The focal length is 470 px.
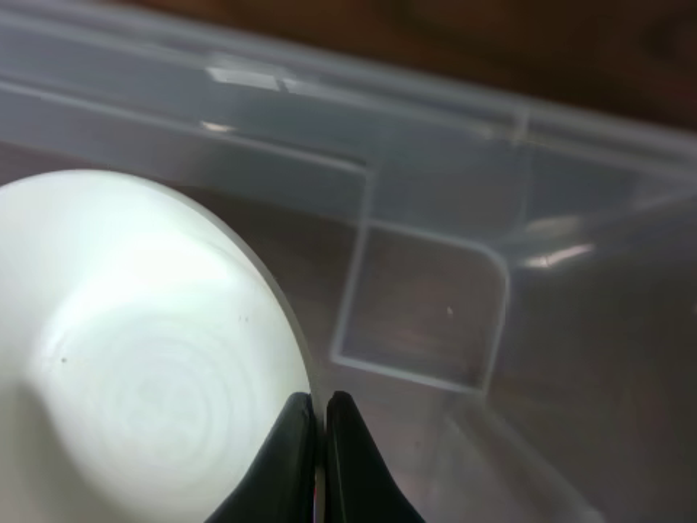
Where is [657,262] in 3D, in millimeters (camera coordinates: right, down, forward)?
(149, 0, 238)

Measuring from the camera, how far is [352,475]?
0.214 ft

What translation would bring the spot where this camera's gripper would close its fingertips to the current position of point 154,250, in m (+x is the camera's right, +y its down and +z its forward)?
(-0.048, -0.037, 0.034)

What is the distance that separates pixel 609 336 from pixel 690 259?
5.4cm

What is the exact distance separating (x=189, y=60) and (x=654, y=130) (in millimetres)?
229

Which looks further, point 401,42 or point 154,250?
point 401,42

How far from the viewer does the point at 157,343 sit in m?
0.134

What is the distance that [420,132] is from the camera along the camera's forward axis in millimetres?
231

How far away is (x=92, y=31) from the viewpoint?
0.727 feet

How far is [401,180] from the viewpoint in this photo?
230mm

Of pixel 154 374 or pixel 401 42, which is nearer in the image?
pixel 154 374

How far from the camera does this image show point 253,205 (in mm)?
226

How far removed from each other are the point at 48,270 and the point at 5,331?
0.073 feet

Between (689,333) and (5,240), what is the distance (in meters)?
0.286

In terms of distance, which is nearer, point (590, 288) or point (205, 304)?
point (205, 304)

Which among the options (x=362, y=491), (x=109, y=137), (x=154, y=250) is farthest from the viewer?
(x=109, y=137)

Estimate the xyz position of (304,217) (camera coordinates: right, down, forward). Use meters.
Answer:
(-0.022, -0.021, 0.227)

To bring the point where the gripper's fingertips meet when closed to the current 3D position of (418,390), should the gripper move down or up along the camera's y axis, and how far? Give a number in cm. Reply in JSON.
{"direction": "down", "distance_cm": 2.8}

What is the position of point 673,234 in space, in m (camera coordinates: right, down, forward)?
(0.157, -0.013, 0.238)

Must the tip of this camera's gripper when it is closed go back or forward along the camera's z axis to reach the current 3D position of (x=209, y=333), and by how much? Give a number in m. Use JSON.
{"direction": "forward", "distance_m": 0.038}

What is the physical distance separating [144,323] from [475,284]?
155 mm

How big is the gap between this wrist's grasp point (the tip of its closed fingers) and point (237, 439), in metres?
0.048

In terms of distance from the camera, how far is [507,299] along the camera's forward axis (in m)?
0.233

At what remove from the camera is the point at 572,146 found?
23.5 centimetres

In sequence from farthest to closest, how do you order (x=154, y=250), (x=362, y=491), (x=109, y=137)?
(x=109, y=137) → (x=154, y=250) → (x=362, y=491)

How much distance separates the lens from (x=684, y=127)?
0.239 meters
